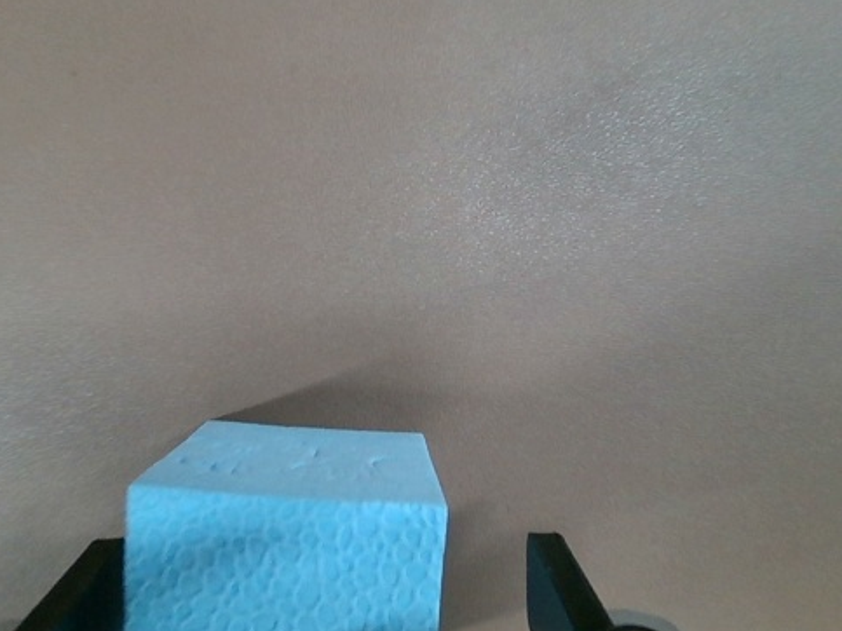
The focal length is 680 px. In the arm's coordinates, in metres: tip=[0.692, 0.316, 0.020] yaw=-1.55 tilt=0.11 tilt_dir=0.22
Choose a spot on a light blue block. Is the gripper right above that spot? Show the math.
Light blue block: at (286, 544)
Where the gripper would land: (329, 548)
Error right in the picture: about -0.004 m
Error up in the picture: about 0.016 m
Picture right, in the arm's axes = (cos(yaw), sin(yaw)) = (cos(-1.55), sin(-1.55)) = (0.021, -1.000)
Picture up, in the arm's axes = (-sin(yaw), cos(yaw)) = (1.000, 0.021)
Move = error right * picture right + error up * picture up = -0.004 * (0.021, -1.000) + 0.016 * (1.000, 0.021) = (0.016, 0.004) m
Goal = tip + move = (0.692, 0.316) + (0.016, 0.004) = (0.708, 0.320) m
Distance to move = sqrt(0.016^2 + 0.004^2) = 0.016 m
Lined up (within 0.02 m)? 0.016 < 0.02, so yes
